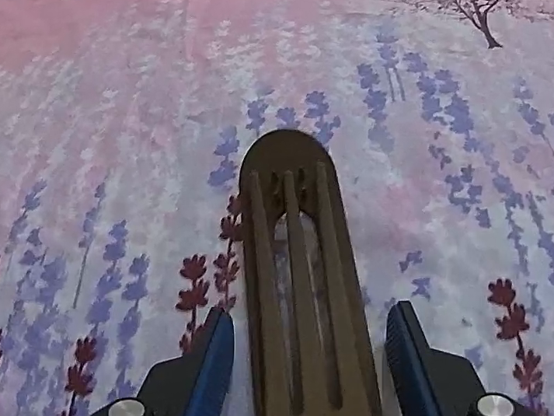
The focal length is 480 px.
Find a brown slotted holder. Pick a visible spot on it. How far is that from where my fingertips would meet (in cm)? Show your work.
Where the fingertips would meet: at (317, 332), depth ≈ 12.9 cm
Brown slotted holder: at (314, 317), depth ≈ 12.0 cm
Forward = object depth − fingertip depth = 12.0 − 12.9 = -0.9 cm
Right of the fingertips ≈ -0.1 cm
Down from the fingertips ≈ -0.7 cm
Straight-line distance = √(forward² + right² + down²) = √((-0.9)² + (-0.1)² + (-0.7)²) = 1.1 cm
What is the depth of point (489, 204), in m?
0.15
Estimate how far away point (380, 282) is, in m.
0.14
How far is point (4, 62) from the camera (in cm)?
25.0
